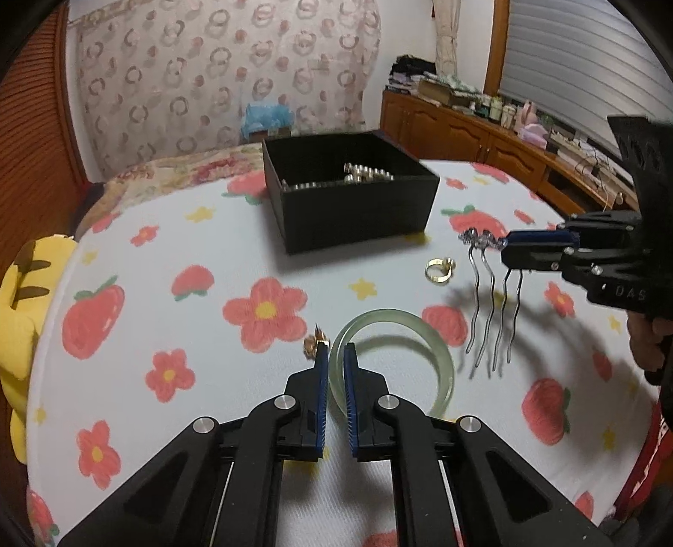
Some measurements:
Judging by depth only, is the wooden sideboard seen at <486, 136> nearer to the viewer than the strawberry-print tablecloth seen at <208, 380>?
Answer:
no
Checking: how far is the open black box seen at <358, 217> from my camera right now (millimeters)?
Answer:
Looks like 197mm.
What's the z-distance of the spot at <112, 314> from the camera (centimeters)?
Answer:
I'd say 15.0cm.
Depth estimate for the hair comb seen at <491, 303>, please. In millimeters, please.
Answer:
Estimated at 179mm.
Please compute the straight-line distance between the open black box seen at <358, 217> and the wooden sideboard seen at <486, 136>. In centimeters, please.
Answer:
About 147.1cm.
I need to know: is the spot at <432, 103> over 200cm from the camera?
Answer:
no
